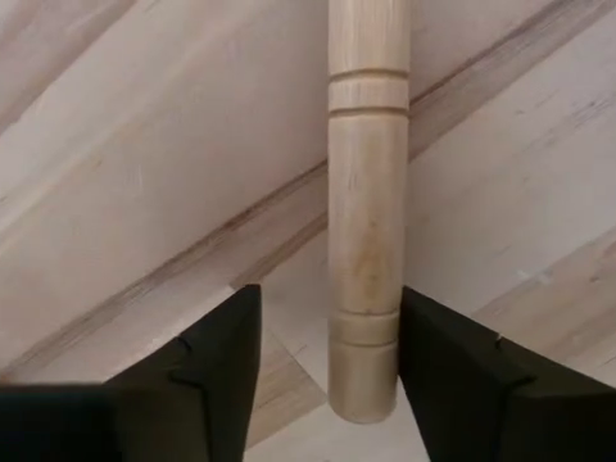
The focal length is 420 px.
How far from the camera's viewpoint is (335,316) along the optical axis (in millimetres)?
96

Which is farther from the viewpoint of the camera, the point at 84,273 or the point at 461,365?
the point at 84,273

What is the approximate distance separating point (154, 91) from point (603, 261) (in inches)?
4.76

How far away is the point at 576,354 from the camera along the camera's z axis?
0.381ft

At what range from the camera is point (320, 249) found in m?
0.11

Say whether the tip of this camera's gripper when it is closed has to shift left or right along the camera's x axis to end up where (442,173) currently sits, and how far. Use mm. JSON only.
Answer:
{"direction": "right", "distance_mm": 28}

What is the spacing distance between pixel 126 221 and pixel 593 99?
0.390 feet

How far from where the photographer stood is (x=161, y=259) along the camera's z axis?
113 millimetres

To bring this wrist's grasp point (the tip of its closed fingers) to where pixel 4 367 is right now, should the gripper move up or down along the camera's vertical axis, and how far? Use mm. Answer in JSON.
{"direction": "down", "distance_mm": 23}

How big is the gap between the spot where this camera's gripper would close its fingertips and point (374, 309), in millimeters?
20

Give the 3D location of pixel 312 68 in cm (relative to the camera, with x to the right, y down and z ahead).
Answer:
(0.1, -3.8, 9.8)

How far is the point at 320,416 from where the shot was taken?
0.12 meters

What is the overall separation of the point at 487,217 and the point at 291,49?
6.3 cm

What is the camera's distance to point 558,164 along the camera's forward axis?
0.337 ft

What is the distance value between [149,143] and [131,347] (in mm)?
60

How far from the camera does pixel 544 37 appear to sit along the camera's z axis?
0.10m

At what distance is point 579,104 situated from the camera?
0.10 metres

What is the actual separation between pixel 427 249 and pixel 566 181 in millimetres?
37

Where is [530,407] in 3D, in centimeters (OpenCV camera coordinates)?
(2.8, 2.2, 5.3)

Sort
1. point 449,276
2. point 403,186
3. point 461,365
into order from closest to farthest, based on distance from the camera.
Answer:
point 461,365 → point 403,186 → point 449,276

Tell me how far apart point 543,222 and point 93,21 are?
121mm

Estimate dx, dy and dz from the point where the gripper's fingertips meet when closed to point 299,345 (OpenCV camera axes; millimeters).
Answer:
(-8, 13, 9)

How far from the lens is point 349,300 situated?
9.3 centimetres

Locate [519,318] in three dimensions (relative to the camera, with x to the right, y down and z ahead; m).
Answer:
(0.057, 0.024, 0.114)

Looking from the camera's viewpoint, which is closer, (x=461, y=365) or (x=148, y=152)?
(x=461, y=365)

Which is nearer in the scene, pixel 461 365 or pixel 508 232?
pixel 461 365

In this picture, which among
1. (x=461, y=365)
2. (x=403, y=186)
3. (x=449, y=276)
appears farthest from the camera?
(x=449, y=276)
